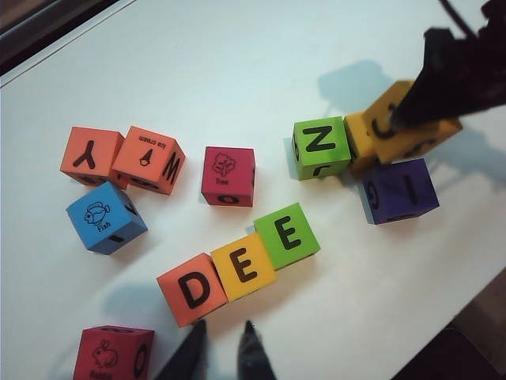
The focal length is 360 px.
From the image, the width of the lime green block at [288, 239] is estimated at 4.7cm.
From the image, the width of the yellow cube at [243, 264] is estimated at 5.0cm.
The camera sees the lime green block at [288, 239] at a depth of 34.6cm.
